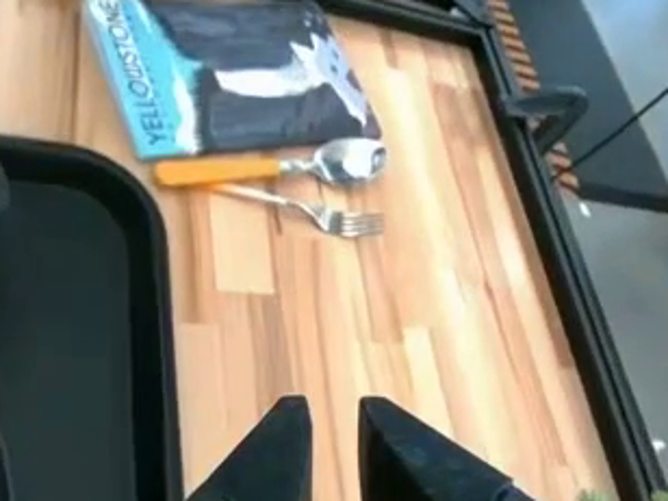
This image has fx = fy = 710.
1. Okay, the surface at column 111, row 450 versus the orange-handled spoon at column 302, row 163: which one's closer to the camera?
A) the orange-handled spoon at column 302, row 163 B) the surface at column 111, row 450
B
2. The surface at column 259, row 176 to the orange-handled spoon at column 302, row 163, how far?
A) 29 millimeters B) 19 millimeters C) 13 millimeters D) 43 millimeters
D
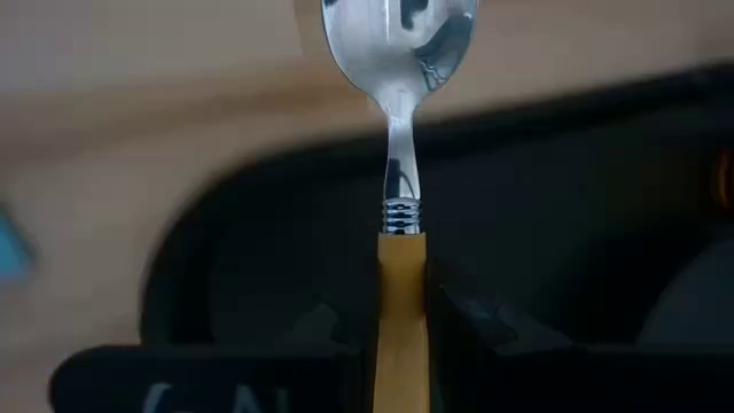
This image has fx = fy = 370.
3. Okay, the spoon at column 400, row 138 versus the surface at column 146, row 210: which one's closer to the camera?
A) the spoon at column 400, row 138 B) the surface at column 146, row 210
A
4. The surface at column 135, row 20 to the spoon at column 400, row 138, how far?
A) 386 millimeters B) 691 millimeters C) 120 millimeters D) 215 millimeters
C
